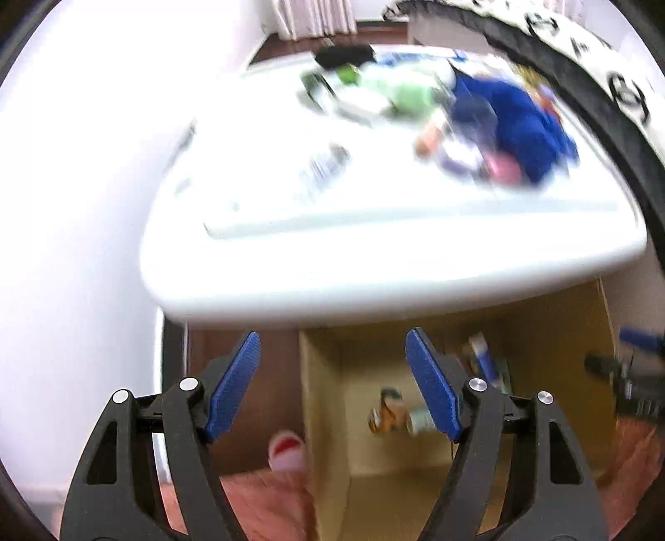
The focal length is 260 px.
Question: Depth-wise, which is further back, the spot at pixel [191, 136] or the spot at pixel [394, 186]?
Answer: The spot at pixel [191, 136] is further away.

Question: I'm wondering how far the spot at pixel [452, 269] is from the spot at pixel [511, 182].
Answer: Roughly 119 millimeters in a straight line.

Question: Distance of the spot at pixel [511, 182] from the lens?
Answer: Roughly 186 millimeters.

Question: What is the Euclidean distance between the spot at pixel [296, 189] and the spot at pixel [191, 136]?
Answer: Just about 203 millimeters.

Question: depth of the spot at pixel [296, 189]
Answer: It's roughly 205 millimeters from the lens.

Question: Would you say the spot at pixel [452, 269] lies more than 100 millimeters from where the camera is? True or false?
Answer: True

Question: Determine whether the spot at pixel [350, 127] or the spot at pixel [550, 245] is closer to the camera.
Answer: The spot at pixel [550, 245] is nearer the lens.

